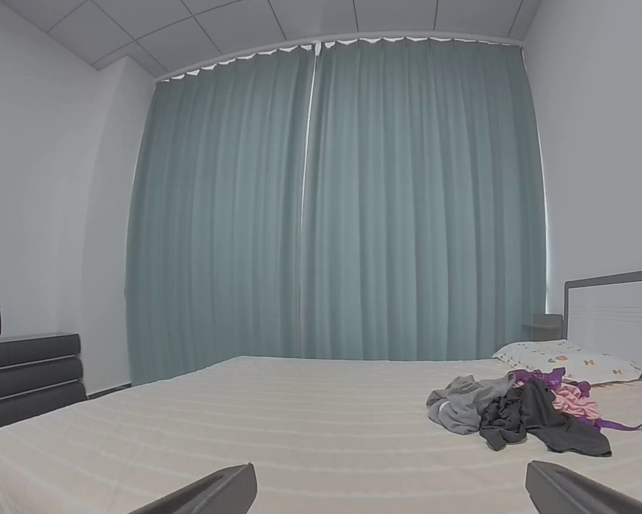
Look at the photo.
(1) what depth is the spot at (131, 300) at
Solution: 249.3 cm, roughly.
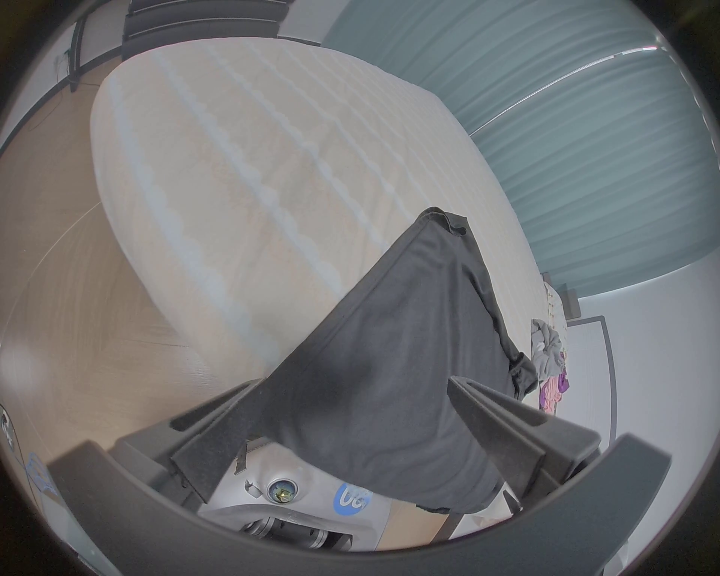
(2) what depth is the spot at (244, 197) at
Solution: 13.6 cm, roughly.
